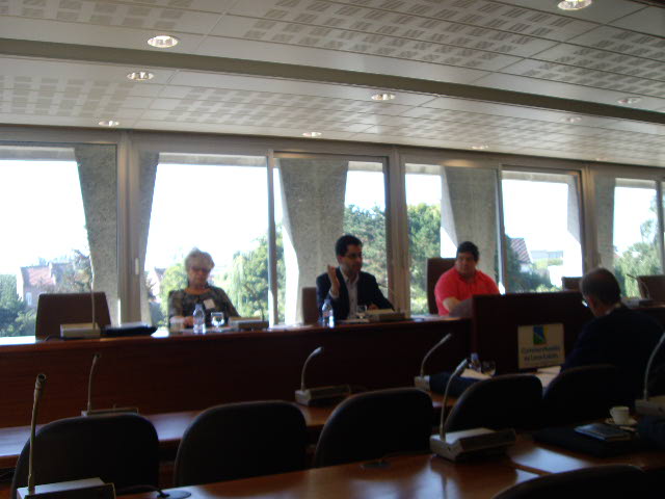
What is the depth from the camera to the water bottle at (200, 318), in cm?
443.3
